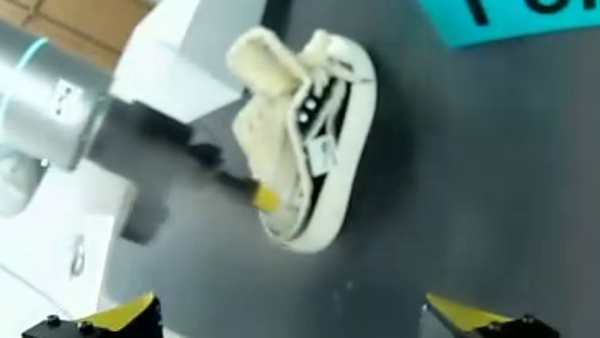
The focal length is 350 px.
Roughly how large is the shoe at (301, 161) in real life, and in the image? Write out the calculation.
Actual size ≈ 20.5 cm
Endpoints: (301, 52), (301, 251)
Size in pixels = 251 − 52 = 199 px
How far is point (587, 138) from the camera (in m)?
0.215
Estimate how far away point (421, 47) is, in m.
0.365
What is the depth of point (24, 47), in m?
0.202
